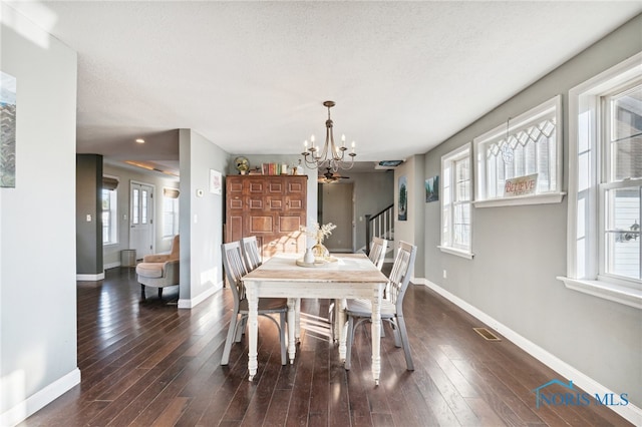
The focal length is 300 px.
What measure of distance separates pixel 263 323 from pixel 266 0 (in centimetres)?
299

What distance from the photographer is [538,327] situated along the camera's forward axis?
257 cm

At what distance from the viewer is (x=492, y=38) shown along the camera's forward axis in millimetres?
1947

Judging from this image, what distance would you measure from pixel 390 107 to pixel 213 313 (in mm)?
3163

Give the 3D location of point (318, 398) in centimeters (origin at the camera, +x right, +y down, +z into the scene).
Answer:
(-2, 121, 198)

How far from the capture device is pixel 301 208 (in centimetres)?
514

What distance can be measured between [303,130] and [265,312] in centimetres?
249

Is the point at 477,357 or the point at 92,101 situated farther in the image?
the point at 92,101

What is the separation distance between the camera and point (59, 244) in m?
2.01

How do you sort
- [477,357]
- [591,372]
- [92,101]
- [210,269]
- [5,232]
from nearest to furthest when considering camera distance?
[5,232] < [591,372] < [477,357] < [92,101] < [210,269]

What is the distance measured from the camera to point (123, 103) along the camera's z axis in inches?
122

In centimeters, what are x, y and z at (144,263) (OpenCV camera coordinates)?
(-267, 75, 461)

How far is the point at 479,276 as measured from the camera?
358 centimetres

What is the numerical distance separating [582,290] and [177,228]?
10.2 metres

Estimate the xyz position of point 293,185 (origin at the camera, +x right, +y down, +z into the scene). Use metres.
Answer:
(-0.47, -0.47, 5.16)

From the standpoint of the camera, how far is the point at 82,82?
2607mm

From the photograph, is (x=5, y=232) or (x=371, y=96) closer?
(x=5, y=232)

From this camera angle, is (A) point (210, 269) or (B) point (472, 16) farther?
(A) point (210, 269)

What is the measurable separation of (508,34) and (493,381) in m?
2.36

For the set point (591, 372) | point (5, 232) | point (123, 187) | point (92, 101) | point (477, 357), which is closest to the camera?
point (5, 232)

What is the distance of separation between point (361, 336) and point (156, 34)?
3003 mm

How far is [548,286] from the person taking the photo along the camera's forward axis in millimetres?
2480

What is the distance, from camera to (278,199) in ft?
16.9
